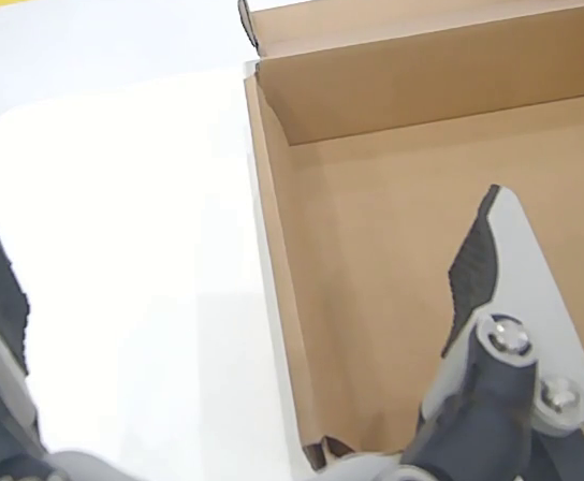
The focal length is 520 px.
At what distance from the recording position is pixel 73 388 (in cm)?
28.8

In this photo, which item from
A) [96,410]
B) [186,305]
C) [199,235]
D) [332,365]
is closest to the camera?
[332,365]

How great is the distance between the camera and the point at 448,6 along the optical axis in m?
0.521

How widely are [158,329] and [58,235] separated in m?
0.105

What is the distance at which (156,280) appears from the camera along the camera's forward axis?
1.059ft

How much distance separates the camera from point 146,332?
0.304 meters

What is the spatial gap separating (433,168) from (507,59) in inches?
3.44

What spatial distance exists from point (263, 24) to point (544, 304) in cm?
50.7

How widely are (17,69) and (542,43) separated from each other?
175.0cm

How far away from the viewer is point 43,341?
0.302 meters

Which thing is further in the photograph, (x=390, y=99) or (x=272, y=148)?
(x=390, y=99)

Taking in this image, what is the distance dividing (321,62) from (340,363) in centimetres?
18.3

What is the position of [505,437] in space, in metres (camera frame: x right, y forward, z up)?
(0.029, 0.079, -0.027)

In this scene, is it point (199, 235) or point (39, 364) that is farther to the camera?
point (199, 235)

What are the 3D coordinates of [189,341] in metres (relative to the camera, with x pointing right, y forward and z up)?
(-0.059, 0.301, -0.058)

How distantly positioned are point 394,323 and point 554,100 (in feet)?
0.673

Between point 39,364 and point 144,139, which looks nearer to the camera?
point 39,364

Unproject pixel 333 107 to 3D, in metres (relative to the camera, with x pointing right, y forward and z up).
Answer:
(0.029, 0.347, 0.090)

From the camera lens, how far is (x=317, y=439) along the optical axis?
7.68 inches

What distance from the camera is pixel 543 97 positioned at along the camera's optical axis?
1.195 ft

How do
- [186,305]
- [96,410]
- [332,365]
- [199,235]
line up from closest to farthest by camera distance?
[332,365], [96,410], [186,305], [199,235]

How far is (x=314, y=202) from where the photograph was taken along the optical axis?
33.4 cm

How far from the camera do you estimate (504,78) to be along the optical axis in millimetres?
351
